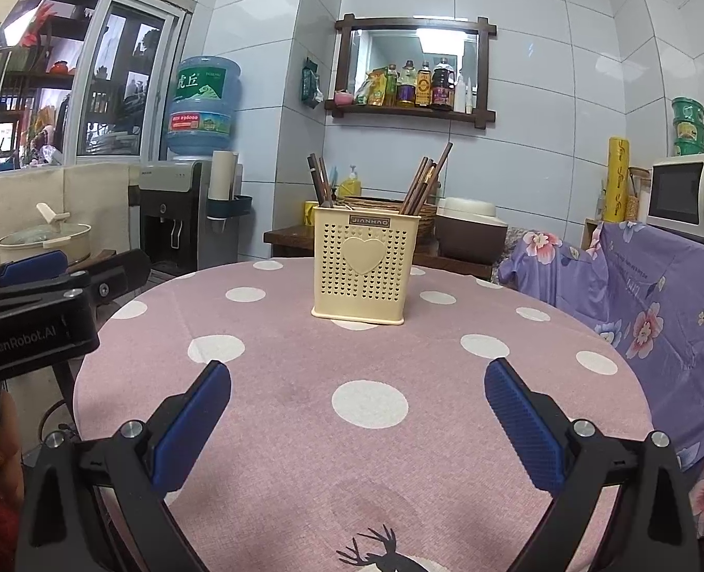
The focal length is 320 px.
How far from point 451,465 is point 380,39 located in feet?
5.395

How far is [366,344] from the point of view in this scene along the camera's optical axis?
15.12 inches

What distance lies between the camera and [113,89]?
2.624 feet

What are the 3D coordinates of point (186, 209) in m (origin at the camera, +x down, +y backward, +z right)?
(-0.250, -0.938, -0.553)

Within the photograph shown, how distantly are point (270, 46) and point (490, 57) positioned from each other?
96.3 centimetres

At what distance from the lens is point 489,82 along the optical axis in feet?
3.616

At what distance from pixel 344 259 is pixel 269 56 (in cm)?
106.9

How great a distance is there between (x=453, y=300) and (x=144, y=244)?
111.3 centimetres

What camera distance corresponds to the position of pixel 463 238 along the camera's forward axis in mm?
885

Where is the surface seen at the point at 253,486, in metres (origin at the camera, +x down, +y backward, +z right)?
(0.131, -0.170, -0.064)

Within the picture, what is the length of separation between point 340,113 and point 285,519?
4.952 ft

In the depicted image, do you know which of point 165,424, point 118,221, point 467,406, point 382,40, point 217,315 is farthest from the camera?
point 382,40

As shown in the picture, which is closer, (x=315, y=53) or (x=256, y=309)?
(x=256, y=309)

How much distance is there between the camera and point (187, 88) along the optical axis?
85.1cm

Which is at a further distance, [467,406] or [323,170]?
[323,170]

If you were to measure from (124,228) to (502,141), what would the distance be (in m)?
1.590

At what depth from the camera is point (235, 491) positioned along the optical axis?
16.3cm

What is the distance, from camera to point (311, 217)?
1.335 meters

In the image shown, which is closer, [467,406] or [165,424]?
[165,424]

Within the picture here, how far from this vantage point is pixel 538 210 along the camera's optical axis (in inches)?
47.25

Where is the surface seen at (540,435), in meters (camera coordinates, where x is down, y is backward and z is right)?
(0.041, -0.068, 0.051)

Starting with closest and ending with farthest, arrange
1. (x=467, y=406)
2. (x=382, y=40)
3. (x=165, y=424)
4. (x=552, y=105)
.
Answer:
1. (x=165, y=424)
2. (x=467, y=406)
3. (x=552, y=105)
4. (x=382, y=40)

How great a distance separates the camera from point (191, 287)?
0.510m
